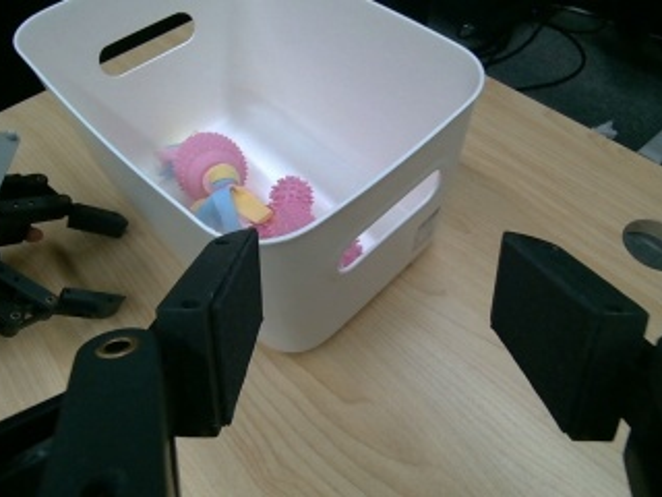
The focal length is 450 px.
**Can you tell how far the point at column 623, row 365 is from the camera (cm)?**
7.2

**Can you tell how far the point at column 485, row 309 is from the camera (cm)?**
32.2

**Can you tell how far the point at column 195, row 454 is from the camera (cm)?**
27.6

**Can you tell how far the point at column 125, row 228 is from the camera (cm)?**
36.5

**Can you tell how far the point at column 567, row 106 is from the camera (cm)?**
139.5

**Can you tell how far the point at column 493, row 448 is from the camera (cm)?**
26.9

